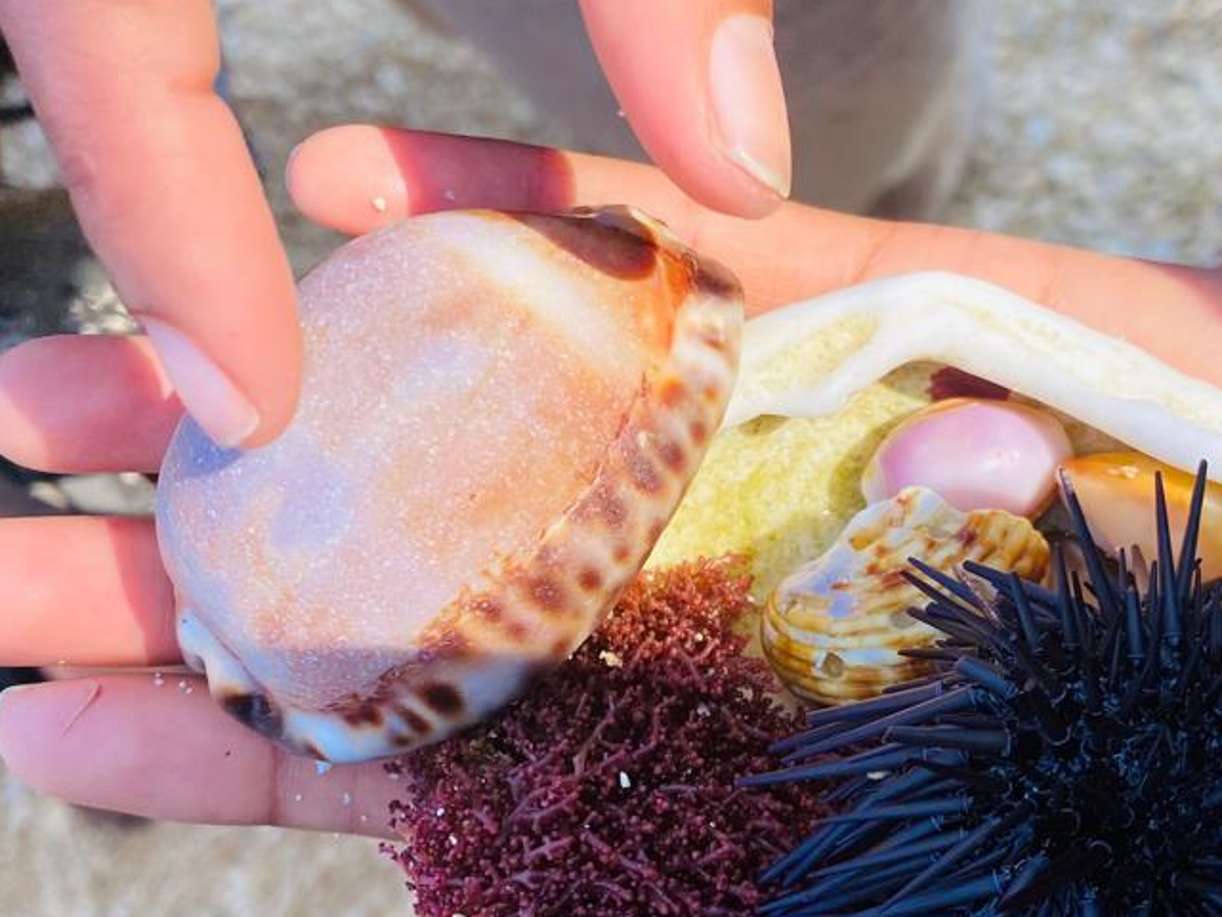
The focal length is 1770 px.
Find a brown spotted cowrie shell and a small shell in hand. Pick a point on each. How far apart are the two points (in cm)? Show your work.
Brown spotted cowrie shell: at (449, 472), depth ≈ 20.2 cm
Small shell in hand: at (877, 595), depth ≈ 20.5 cm
Offset in the image plane ≈ 5.1 cm
Depth offset = 20.5 - 20.2 = 0.3 cm
Distance = √(offset in the image plane² + depth offset²) = √(5.1² + 0.3²) = 5.1 cm
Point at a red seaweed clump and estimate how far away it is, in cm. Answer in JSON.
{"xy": [650, 858], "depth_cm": 20.2}
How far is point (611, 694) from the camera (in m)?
0.212
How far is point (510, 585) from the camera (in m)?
0.204
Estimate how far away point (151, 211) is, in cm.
17.1
